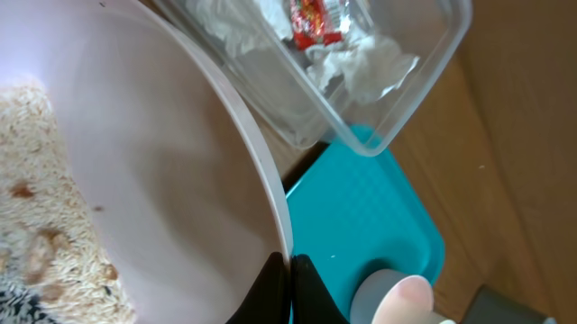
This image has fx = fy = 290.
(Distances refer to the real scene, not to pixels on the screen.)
The distance from point (x=390, y=180) to point (x=481, y=26) is 0.237 meters.
Seen from the camera, point (x=255, y=35) lies at a depth of 0.224 meters.
Between point (x=395, y=217) and point (x=302, y=292), the distance is 0.367 meters.
